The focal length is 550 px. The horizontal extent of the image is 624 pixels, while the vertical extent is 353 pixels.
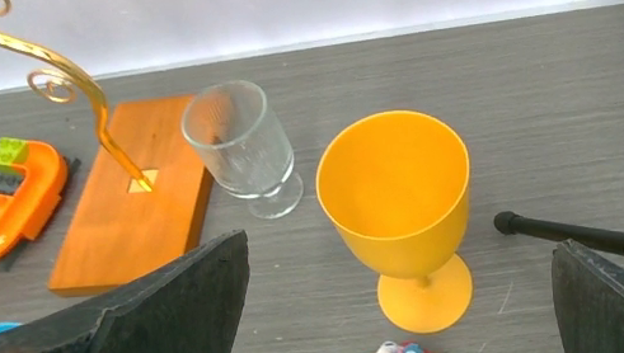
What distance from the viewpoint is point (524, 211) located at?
43.3 cm

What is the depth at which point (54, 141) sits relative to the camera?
0.65 m

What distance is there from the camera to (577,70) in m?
0.50

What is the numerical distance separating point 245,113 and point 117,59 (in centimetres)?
31.3

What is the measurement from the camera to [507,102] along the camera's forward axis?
1.653 ft

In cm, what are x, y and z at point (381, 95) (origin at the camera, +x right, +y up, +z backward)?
(7.2, 8.2, -55.4)

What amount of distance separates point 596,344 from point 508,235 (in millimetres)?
337

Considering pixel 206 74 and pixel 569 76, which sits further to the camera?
pixel 206 74

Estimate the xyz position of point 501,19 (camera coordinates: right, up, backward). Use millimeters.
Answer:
(211, 176, -589)

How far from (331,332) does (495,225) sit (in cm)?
15.3

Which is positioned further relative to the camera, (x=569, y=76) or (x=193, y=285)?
(x=569, y=76)

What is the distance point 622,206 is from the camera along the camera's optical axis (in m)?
0.41

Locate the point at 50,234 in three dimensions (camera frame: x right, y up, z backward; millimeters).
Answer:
(-246, -56, -572)

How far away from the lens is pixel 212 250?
5.25 inches

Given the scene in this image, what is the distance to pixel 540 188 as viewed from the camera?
0.44 metres

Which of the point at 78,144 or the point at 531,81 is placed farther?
the point at 78,144

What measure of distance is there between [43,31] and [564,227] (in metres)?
0.60

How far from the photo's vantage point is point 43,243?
1.860 feet

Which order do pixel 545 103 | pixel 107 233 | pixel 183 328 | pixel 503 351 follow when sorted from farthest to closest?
1. pixel 107 233
2. pixel 545 103
3. pixel 503 351
4. pixel 183 328

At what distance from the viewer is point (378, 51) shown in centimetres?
59.5

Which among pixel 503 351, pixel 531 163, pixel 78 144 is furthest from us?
pixel 78 144

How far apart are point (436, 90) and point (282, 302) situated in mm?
253

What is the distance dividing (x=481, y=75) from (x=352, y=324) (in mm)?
279
